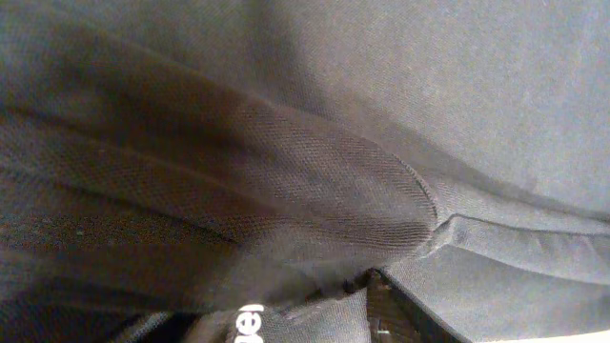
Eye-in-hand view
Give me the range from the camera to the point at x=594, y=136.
~176 mm.
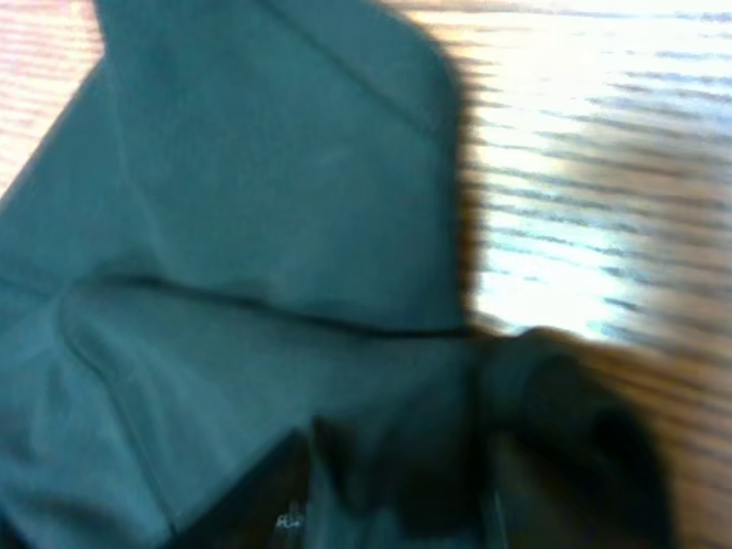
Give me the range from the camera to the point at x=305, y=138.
~123 mm.
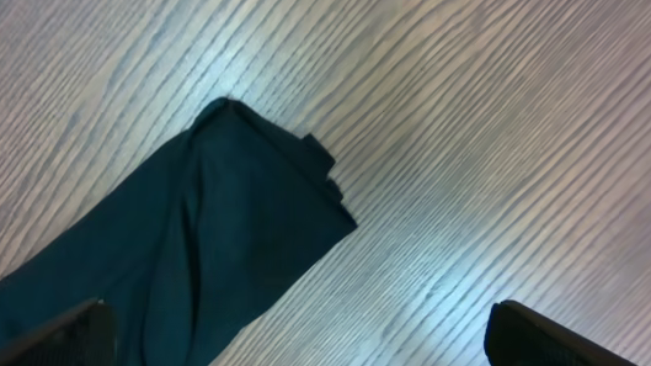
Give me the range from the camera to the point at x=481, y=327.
~330 mm.
